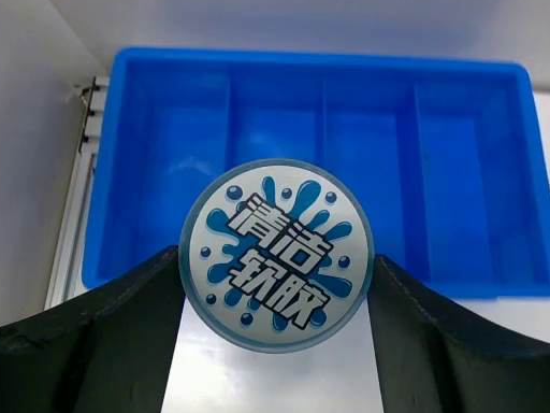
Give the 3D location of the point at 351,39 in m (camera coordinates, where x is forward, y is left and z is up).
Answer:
(0.390, -0.071, 0.155)

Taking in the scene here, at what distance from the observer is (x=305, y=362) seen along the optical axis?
357mm

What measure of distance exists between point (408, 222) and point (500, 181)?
9.2cm

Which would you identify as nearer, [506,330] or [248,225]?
[506,330]

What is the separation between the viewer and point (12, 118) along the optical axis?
13.84 inches

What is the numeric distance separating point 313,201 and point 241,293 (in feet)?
0.123

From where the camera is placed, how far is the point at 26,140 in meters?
0.372

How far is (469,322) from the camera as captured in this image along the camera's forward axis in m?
0.083

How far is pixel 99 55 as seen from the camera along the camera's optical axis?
44.5cm

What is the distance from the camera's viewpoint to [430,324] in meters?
0.081

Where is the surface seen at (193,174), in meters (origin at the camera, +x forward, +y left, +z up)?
(0.398, 0.075, 0.029)

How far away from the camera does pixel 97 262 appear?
0.969ft

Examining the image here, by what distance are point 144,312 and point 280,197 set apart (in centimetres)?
5.4

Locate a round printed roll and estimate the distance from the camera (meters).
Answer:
(277, 256), 0.136 meters

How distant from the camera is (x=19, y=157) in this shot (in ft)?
1.195

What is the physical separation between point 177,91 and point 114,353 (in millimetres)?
332

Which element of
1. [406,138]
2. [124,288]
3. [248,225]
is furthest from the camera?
[406,138]

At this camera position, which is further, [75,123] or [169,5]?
[75,123]
